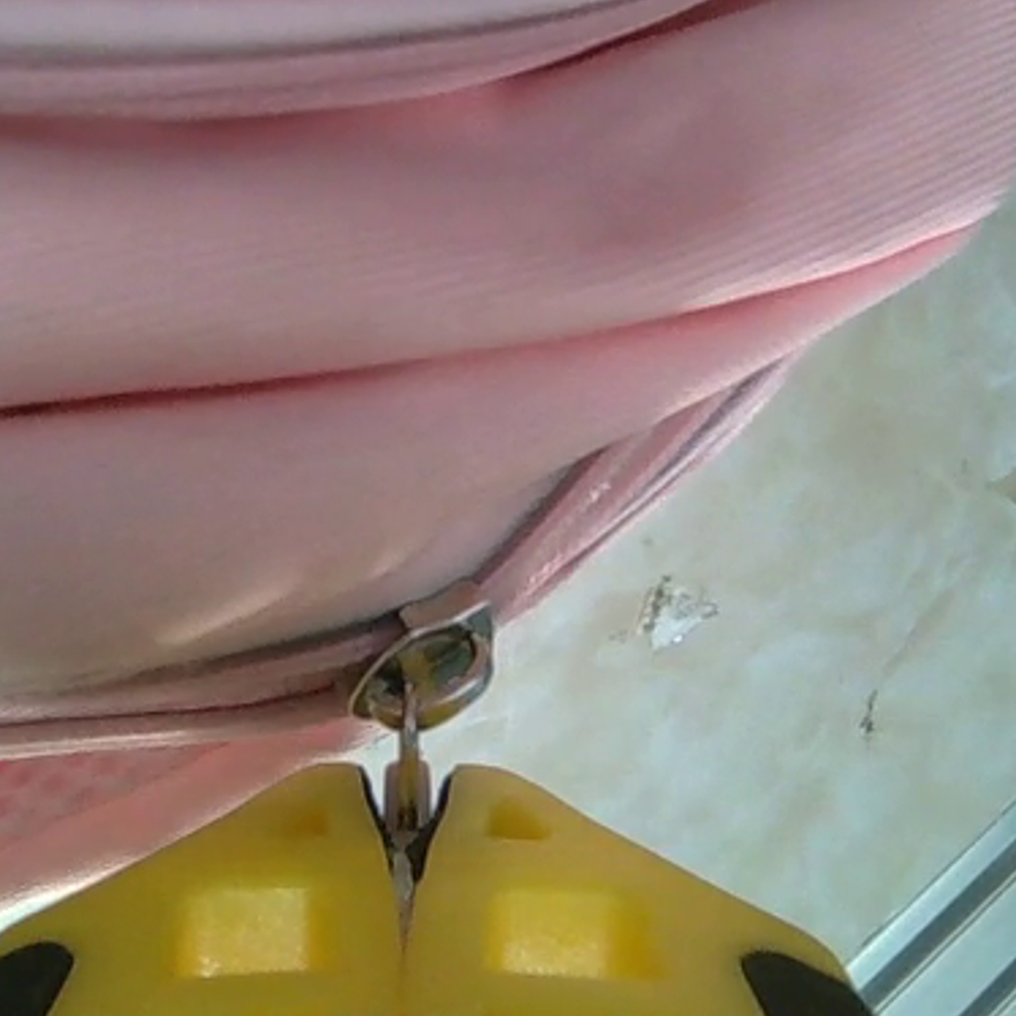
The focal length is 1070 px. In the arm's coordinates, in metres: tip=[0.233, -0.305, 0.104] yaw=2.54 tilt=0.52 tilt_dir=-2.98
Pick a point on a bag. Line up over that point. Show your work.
Bag: at (148, 232)
Going straight down, the gripper lands at: (196, 599)
Gap right in the image ≈ -0.021 m
Gap up in the image ≈ 0.051 m
Image right, in the arm's axes = (cos(yaw), sin(yaw)) = (cos(2.54), sin(2.54)) = (-0.824, 0.566)
Image up, in the arm's axes = (-sin(yaw), cos(yaw)) = (-0.566, -0.824)
Move = gap right × image right + gap up × image up = -0.021 × (-0.824, 0.566) + 0.051 × (-0.566, -0.824) = (-0.012, -0.054) m
Target = tip + move = (0.233, -0.305) + (-0.012, -0.054) = (0.221, -0.359) m
Distance to move = √((-0.012)² + (-0.054)²) = 0.055 m
Lined up already (within 0.02 m)? 0.055 ≥ 0.02, so no
